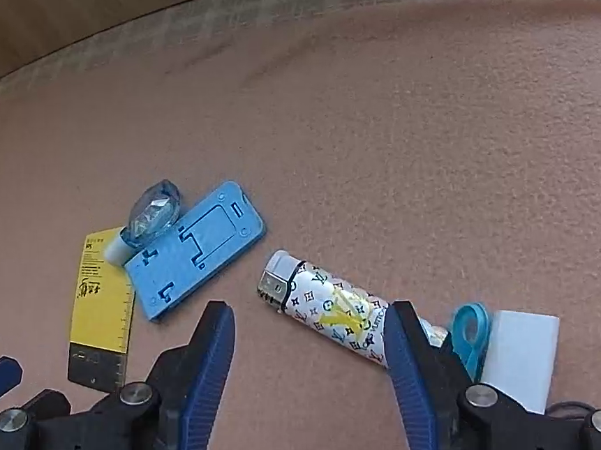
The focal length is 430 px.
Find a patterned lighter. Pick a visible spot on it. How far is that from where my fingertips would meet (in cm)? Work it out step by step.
Where the fingertips would meet: at (310, 319), depth ≈ 12.9 cm
Patterned lighter: at (334, 308), depth ≈ 16.8 cm
Ahead = object depth - fingertip depth = 16.8 - 12.9 = 3.9 cm
Right of the fingertips ≈ 1.0 cm
Down from the fingertips ≈ 0.6 cm
Total distance = √(ahead² + right² + down²) = √(3.9² + 1.0² + 0.6²) = 4.1 cm
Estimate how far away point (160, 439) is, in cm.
6.7
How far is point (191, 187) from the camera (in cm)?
23.4
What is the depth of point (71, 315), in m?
0.234
